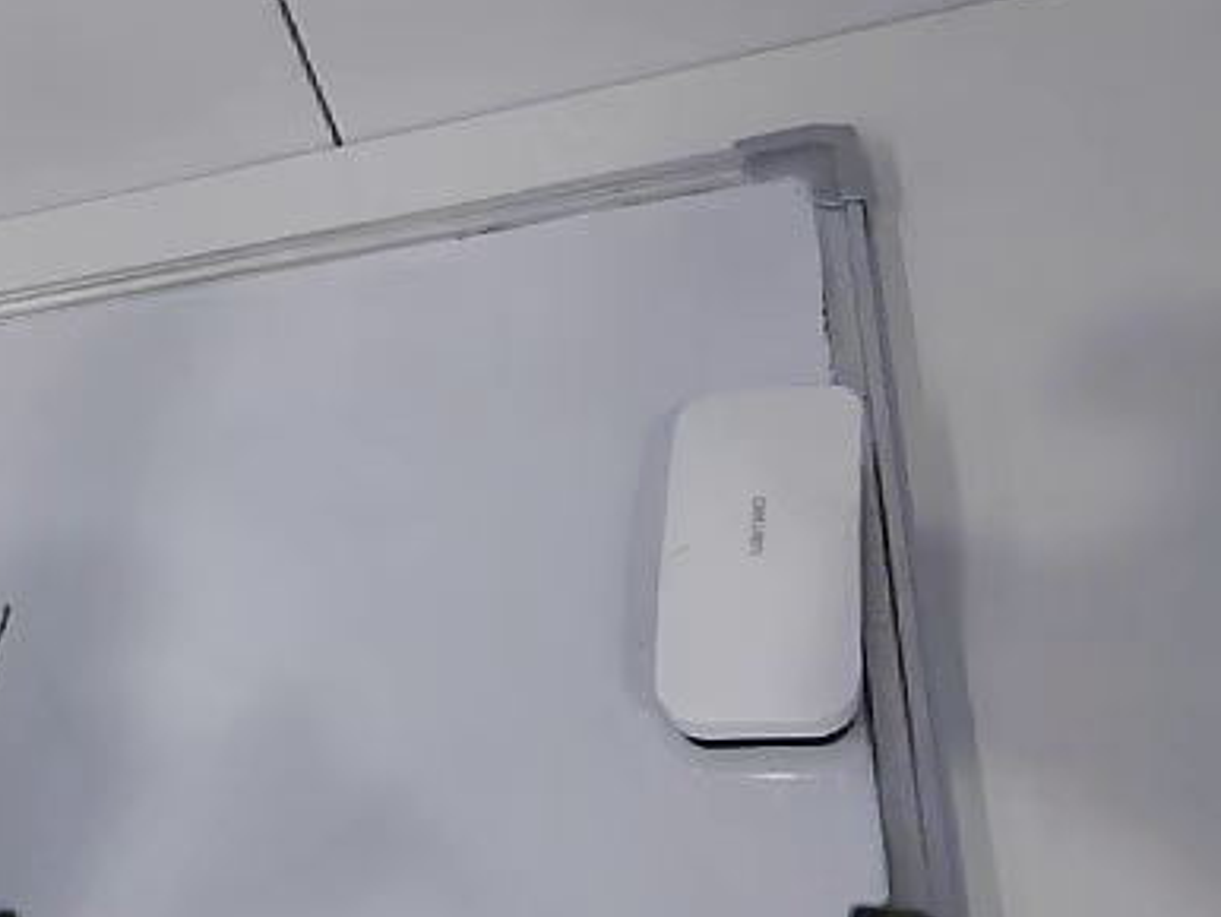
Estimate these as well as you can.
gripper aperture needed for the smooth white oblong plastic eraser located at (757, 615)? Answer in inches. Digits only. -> 2.4
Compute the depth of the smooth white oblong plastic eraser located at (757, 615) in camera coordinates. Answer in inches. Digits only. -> 19.0
